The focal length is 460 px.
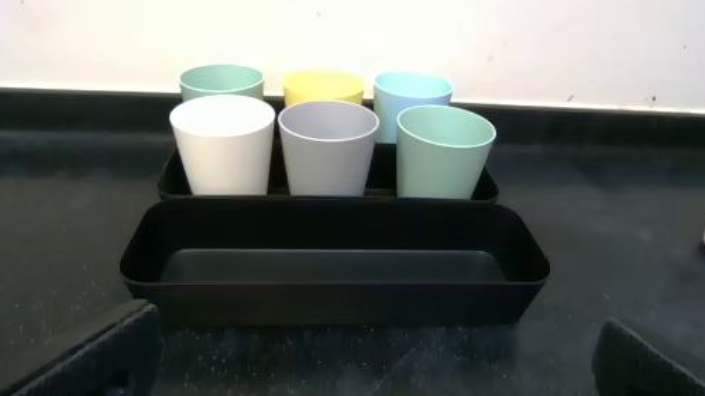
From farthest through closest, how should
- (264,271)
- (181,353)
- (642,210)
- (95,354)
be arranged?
1. (642,210)
2. (264,271)
3. (181,353)
4. (95,354)

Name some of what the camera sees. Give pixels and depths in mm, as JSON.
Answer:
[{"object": "black tray", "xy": [336, 264], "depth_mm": 349}, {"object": "white wall", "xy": [364, 6], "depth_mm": 464}]

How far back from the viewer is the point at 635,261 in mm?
371

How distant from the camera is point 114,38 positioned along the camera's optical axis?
47.9cm

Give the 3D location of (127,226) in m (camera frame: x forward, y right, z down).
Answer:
(0.378, -0.186, 0.023)

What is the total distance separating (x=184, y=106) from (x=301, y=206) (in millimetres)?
135

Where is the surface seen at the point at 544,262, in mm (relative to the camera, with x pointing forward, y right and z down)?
(299, 126, 43)

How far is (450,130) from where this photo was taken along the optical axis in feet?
1.341

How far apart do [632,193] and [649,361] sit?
0.478 m

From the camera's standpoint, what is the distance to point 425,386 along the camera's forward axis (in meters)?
0.262

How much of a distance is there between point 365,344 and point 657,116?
470mm

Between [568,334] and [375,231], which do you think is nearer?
[568,334]

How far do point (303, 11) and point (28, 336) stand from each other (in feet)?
1.199

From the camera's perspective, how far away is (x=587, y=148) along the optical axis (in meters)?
0.546

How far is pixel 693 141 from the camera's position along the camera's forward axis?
55.5 cm

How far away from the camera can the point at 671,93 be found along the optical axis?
529mm

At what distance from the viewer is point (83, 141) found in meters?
0.506

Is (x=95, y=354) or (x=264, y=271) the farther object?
(x=264, y=271)
